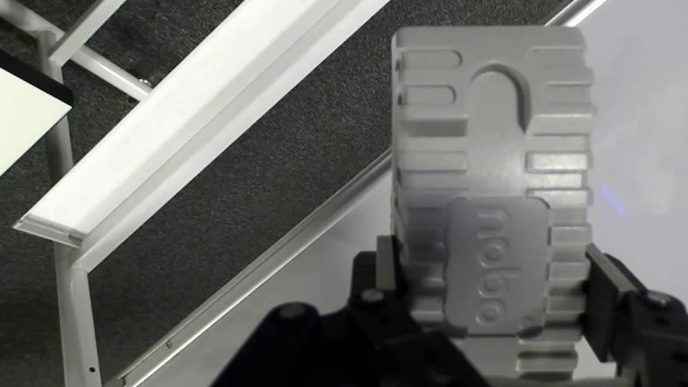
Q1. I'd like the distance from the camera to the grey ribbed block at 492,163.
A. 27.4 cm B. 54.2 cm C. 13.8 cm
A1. C

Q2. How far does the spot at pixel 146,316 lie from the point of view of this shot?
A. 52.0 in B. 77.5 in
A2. B

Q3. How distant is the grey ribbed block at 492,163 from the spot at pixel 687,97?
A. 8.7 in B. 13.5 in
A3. B

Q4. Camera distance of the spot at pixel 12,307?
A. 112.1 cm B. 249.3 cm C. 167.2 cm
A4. C

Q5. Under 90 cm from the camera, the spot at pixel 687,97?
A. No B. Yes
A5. B

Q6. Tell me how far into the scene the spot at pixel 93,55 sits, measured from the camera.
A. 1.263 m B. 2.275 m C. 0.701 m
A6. A

